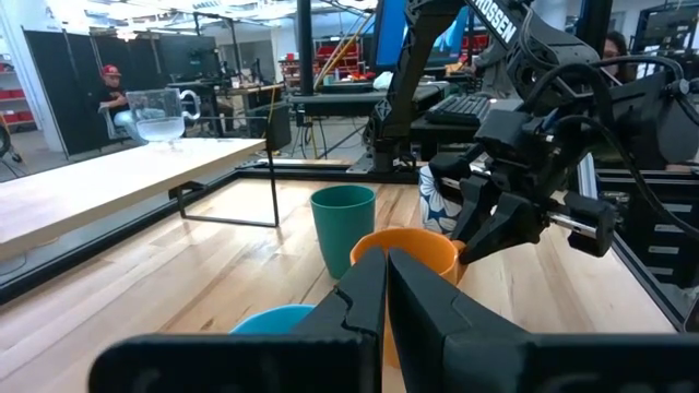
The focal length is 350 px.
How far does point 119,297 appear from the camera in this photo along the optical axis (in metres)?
0.427

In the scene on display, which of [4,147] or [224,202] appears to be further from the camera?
[4,147]

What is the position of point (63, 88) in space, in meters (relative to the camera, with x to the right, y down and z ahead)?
(-2.786, -1.074, 3.373)

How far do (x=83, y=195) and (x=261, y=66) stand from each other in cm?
392.5

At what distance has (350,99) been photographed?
1.078 m

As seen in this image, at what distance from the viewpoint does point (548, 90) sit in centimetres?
35.7

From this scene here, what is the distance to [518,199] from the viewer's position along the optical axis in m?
0.337

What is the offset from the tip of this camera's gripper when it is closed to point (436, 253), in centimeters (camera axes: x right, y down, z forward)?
(6.8, 3.1, 22.2)

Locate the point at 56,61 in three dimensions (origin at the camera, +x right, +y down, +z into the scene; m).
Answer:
(-2.802, -1.311, 3.307)

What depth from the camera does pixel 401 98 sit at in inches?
26.48

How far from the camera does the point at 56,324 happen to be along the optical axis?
38.4 cm

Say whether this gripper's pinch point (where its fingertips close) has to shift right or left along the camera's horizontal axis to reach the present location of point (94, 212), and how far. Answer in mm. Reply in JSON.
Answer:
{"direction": "left", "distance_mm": 242}

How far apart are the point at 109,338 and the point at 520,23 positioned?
1.865 ft

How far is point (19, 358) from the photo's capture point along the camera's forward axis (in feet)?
1.124

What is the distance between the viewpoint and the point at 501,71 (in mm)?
418

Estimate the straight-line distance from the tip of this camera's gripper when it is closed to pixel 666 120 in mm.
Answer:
319

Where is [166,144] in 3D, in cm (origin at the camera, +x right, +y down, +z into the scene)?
(-28.8, -8.6, 54.3)

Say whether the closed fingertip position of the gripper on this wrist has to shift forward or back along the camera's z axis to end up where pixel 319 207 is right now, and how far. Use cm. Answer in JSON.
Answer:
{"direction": "forward", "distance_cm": 31.0}

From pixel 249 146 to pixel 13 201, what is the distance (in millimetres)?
271

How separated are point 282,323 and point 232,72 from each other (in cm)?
399.8

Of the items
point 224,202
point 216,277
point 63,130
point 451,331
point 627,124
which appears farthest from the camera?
point 63,130

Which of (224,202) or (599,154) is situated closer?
(599,154)

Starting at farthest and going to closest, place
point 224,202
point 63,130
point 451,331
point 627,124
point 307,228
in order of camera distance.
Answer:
1. point 63,130
2. point 224,202
3. point 307,228
4. point 627,124
5. point 451,331

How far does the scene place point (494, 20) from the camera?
1.396 ft

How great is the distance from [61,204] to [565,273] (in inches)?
23.09

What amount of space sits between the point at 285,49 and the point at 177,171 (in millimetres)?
3848

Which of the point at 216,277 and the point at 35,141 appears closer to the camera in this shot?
the point at 216,277
